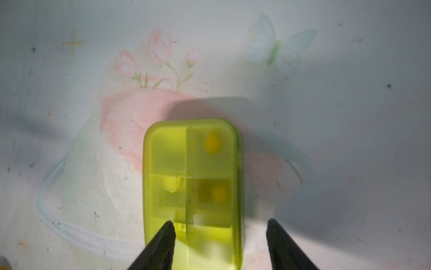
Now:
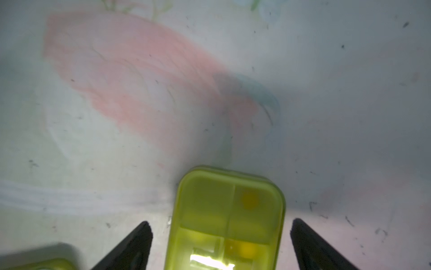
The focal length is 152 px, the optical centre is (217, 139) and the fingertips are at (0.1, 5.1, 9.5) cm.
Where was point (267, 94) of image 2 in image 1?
[294, 150]
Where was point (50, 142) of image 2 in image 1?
[106, 198]
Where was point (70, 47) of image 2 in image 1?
[117, 121]
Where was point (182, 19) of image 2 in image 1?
[202, 85]
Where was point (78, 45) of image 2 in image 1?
[123, 119]
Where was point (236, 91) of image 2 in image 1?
[258, 148]
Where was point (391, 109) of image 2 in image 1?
out of view
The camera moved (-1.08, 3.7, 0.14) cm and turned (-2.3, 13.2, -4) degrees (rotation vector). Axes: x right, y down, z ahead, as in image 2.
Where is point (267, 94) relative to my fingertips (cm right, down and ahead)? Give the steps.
In image 1: (294, 150)
Lens distortion: small
With the camera's turn undone = (294, 150) rotated by (2.3, -13.2, 4) degrees = (253, 147)
Parallax in y = 147 - 94 = 53 px
Pixels from centre = 147 - 139 = 8 px
Depth = (focal length * move down - pixels from centre * move ahead) / parallax = (152 * 3.7 - 8 * 0.14) / 53 = (562.4 - 1.12) / 53 = 561.28 / 53 = 10.6 cm
Right of the camera ≈ 3.5 cm
Down from the camera ≈ -2.9 cm
From the fingertips = (right, down, depth) - fingertips = (3.5, -2.9, 10.6) - (0.1, 5.1, 9.5) = (3.4, -8.0, 1.1) cm
Between the fingers? no
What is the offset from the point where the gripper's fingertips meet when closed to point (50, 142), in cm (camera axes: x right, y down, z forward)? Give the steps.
In image 1: (106, 198)
Lens distortion: small, but non-square pixels can throw off triangulation
Depth by eye ≈ 11.9 cm
Right of the camera = (x - centre x) * depth / focal length = (50 - 217) * 11.9 / 152 = -13.1 cm
Down from the camera = (y - centre y) * depth / focal length = (142 - 139) * 11.9 / 152 = 0.2 cm
From the fingertips = (right, down, depth) - fingertips = (-13.1, 0.2, 11.9) - (0.1, 5.1, 9.5) = (-13.2, -4.9, 2.4) cm
Between the fingers? no
